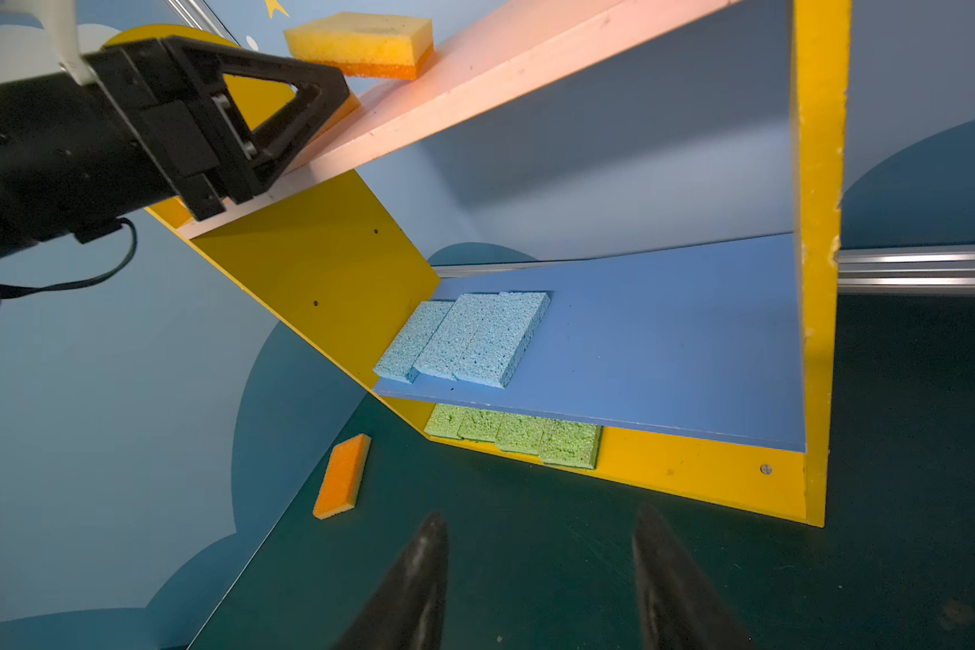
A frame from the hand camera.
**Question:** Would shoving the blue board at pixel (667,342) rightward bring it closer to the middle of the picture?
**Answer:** no

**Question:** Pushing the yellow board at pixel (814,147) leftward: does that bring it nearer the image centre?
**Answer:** yes

